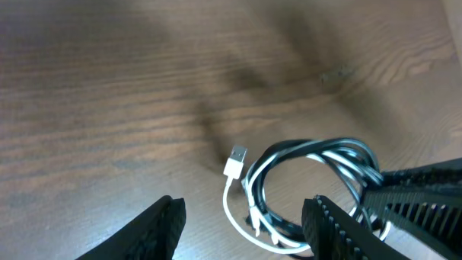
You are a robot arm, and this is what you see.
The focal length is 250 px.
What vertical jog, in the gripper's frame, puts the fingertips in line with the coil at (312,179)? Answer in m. Down 0.159 metres.
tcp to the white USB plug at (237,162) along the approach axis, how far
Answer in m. 0.135 metres.
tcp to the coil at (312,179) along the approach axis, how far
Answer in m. 0.216 metres.
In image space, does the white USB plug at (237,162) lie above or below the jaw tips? Above.
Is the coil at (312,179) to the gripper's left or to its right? Right.
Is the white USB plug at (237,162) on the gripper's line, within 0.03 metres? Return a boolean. False
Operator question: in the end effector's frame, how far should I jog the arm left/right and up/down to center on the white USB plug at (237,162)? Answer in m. Left 0.008 metres, then down 0.073 metres.
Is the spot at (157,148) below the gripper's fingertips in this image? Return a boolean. False.
